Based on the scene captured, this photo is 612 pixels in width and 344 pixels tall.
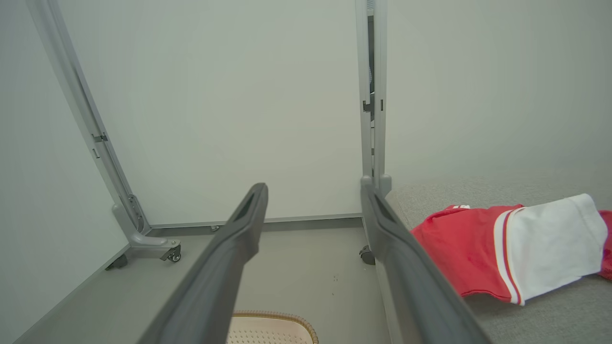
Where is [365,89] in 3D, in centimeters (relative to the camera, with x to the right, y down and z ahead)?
(19.4, -26.3, 75.1)

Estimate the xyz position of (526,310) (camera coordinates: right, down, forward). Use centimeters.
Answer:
(22.8, 14.4, 22.9)

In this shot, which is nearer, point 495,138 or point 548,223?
point 548,223

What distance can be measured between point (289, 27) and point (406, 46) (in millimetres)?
353

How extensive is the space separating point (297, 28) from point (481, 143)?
2.302 feet

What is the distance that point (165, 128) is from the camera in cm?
85.8

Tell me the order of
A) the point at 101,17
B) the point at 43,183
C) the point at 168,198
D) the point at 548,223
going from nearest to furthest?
the point at 548,223 → the point at 43,183 → the point at 101,17 → the point at 168,198

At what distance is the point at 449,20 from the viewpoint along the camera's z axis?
0.654m

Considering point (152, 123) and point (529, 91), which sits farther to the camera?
point (152, 123)

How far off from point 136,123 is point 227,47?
458 mm

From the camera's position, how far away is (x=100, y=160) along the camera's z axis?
82.2 centimetres

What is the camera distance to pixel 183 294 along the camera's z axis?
0.060m

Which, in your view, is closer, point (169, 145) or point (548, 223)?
point (548, 223)

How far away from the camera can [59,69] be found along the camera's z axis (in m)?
0.716

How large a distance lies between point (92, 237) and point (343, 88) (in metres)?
0.985

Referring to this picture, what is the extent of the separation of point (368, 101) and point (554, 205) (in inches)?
22.90

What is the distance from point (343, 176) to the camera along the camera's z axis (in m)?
0.867

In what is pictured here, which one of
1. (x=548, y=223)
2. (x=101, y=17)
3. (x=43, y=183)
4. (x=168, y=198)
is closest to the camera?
(x=548, y=223)

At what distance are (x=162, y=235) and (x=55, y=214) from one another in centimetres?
43.7

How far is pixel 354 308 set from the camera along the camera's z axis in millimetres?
630

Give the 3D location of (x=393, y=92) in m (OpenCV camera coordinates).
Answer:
(0.280, -0.250, 0.742)

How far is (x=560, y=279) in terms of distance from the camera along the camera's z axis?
8.81 inches

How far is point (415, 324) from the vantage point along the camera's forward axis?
57mm
